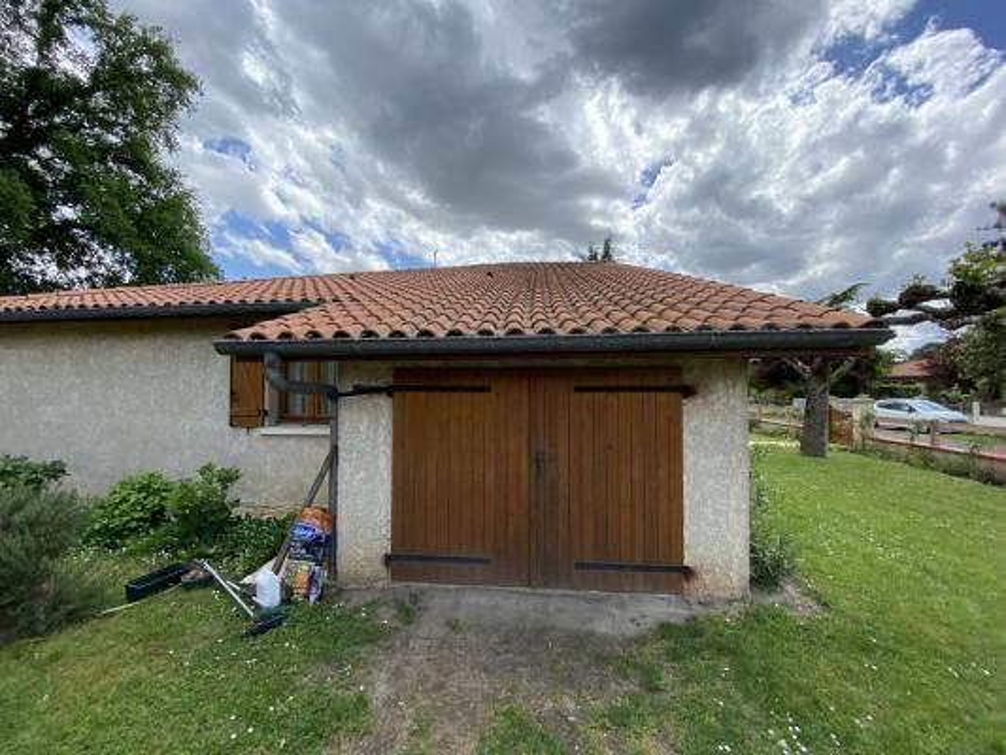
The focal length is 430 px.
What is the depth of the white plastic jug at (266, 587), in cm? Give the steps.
Opposite edges: (267, 565), (267, 609)
Actual span ≈ 35.9 cm
Span in pixels = 609 - 565 = 44 px
Depth = focal length × actual span / span in pixels = 430 × 35.9 / 44 = 350.8 cm
